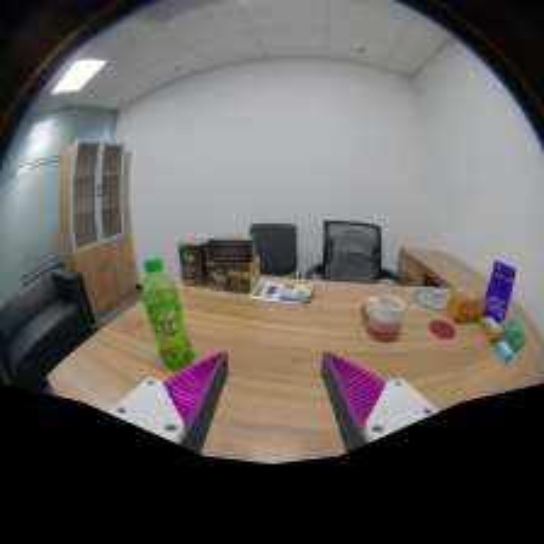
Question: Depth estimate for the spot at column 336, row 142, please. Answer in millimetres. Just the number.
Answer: 1448

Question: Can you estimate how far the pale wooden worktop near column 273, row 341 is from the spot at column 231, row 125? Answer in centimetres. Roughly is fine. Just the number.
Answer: 190

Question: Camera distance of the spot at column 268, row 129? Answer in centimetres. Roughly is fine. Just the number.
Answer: 153

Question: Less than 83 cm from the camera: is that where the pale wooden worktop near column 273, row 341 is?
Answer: Yes.

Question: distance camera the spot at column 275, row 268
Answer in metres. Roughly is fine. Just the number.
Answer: 1.58

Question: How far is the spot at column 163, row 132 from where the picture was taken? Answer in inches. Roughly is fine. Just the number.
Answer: 67

